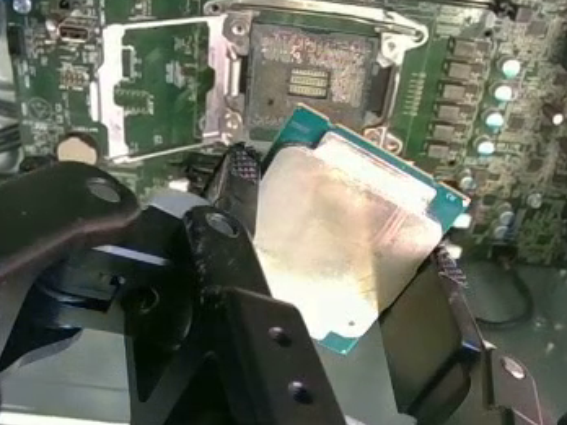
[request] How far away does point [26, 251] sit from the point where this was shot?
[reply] 3.3 inches.
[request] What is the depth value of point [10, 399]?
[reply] 9.3 inches.
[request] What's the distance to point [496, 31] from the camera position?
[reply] 11.9 inches.
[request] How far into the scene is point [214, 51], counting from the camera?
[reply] 11.9 inches.
